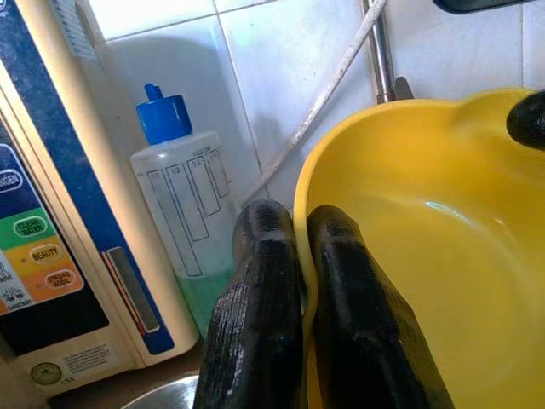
The bowl @ x=425, y=256 lies at a distance from the surface at x=8, y=330 of about twenty-six centimetres.
From the look of it, the bowl @ x=425, y=256 is fifteen centimetres from the camera.
The estimated depth of the surface at x=352, y=264 from the camera is seven centimetres.
The picture puts the surface at x=8, y=330 at a depth of twenty-three centimetres.
